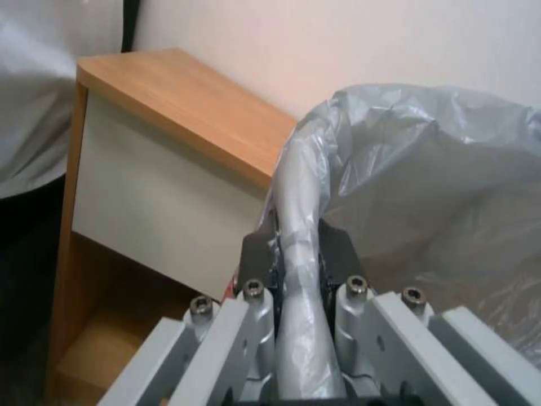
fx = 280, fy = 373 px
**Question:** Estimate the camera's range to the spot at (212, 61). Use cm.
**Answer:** Somewhere near 59 cm.

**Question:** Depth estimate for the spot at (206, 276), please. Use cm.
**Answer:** Roughly 38 cm from the viewpoint.

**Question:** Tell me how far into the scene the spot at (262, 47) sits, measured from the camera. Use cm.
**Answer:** Roughly 58 cm.

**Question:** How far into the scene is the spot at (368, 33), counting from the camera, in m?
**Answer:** 0.57 m from the camera.

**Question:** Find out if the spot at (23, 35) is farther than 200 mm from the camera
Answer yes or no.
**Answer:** Yes.

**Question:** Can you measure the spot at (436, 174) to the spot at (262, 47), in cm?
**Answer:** approx 49 cm

